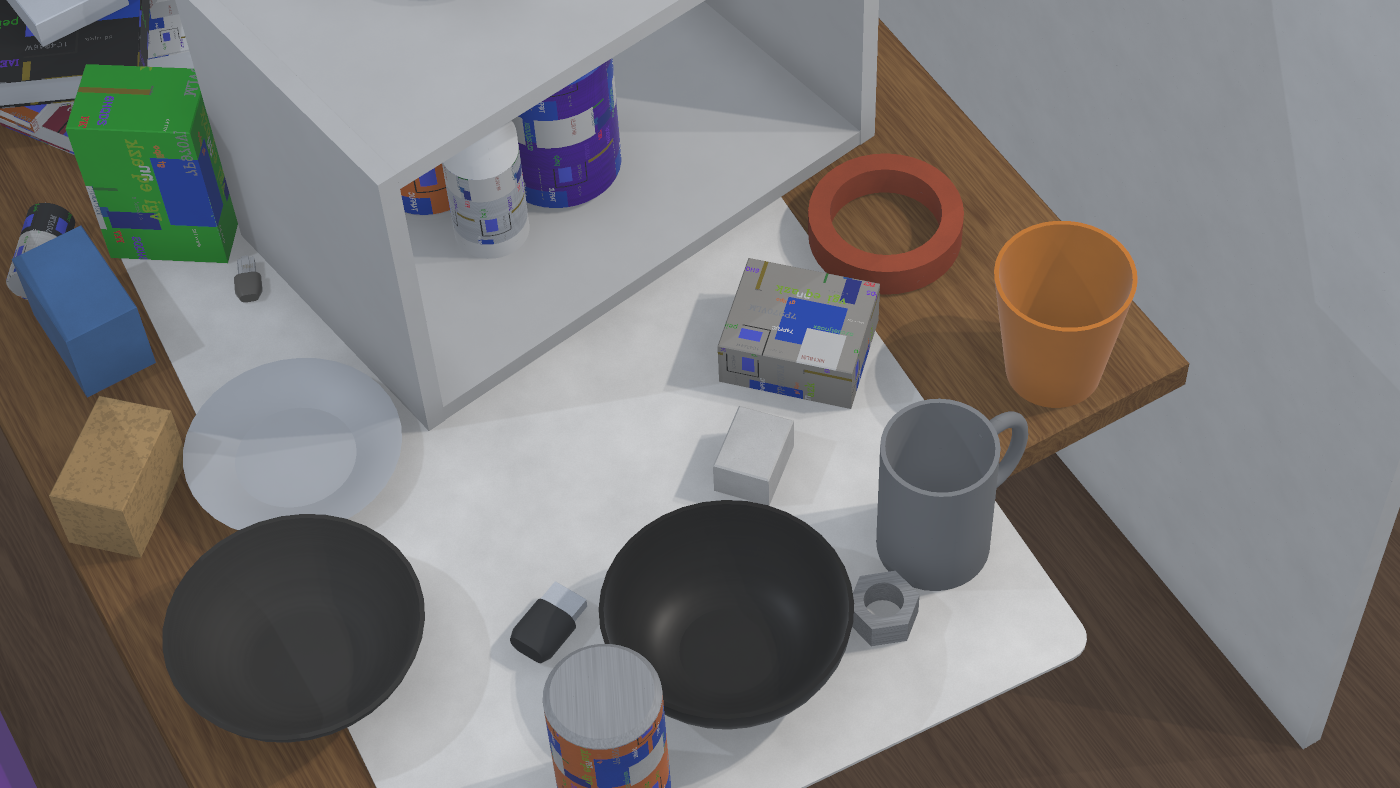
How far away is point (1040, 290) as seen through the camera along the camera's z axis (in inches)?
64.61

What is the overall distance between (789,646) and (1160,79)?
70.3 centimetres

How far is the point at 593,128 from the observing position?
1676mm

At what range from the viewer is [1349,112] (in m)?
1.793

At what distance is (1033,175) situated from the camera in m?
2.291

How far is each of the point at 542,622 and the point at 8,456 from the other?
1203mm

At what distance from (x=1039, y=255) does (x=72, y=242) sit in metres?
0.637

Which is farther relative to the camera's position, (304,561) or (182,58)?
(182,58)

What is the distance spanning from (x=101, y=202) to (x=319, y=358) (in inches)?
7.13

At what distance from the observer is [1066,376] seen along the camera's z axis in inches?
63.01

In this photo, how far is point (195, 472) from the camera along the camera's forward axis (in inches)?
63.31

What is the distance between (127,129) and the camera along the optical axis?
1.626 m

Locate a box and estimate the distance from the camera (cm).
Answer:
(118, 476), 156.4 cm

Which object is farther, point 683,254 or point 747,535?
point 683,254

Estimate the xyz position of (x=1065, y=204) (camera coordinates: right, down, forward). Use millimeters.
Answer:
(328, -170, 2259)

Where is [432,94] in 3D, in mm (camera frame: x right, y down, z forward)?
(-158, -177, 1486)

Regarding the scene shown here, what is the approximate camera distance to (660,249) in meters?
1.707

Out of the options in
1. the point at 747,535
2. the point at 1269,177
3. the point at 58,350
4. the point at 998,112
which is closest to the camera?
the point at 747,535
